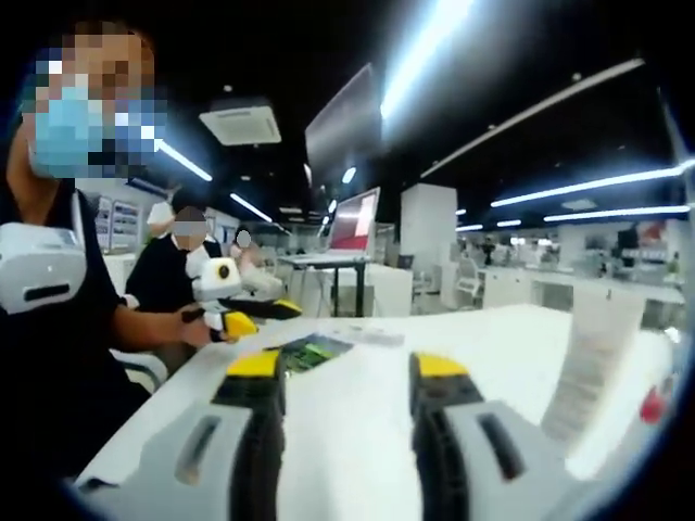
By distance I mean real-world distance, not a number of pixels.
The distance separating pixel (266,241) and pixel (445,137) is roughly 4.664 metres.
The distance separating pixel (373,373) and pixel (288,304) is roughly 0.183 metres.
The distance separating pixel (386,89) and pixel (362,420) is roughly 2.557 metres.
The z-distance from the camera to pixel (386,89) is 1.863 metres.
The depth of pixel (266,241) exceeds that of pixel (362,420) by 5.335 metres.
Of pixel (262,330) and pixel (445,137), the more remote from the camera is pixel (445,137).
